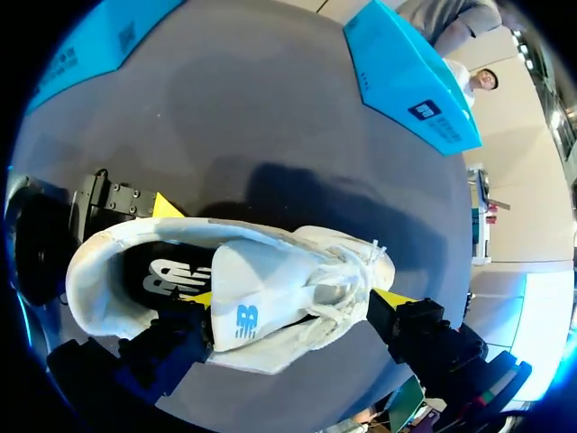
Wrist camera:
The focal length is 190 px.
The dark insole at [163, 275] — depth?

11.1 cm.

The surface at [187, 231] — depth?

8.9 cm.

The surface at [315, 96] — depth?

23.0 cm.

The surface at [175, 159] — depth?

15.3 cm.

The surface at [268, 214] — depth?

19.4 cm.

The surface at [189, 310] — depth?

6.4 cm.

